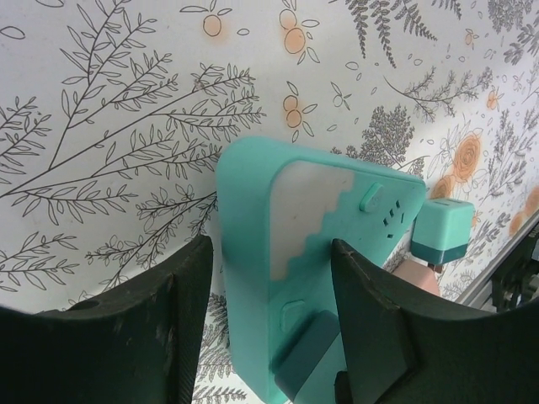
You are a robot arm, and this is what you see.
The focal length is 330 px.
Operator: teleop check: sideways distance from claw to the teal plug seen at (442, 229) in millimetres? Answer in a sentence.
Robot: Lining my fingers up with the teal plug seen at (442, 229) takes a sideways move of 126 mm to the right.
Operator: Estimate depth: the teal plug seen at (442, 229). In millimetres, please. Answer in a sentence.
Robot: The depth of the teal plug seen at (442, 229) is 238 mm.
